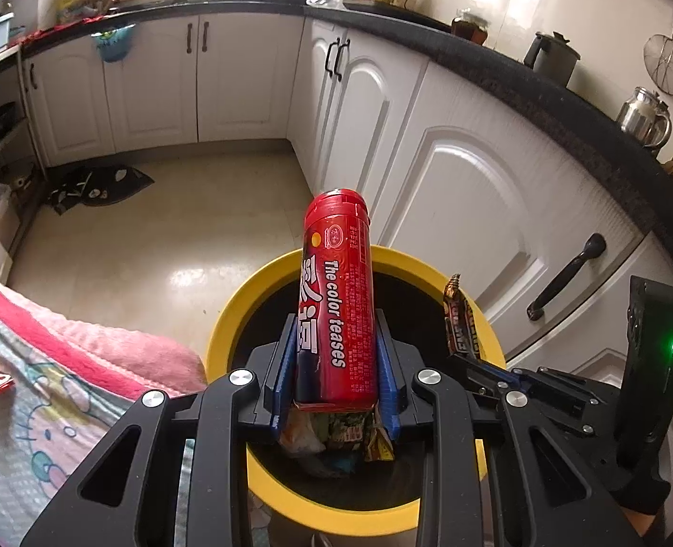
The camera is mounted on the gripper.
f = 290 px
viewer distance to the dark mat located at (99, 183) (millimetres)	930
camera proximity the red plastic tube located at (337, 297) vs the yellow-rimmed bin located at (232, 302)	red plastic tube
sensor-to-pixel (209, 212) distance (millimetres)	1008
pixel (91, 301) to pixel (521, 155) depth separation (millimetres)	411
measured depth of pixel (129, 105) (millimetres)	830
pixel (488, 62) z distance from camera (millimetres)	229
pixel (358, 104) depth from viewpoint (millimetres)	601
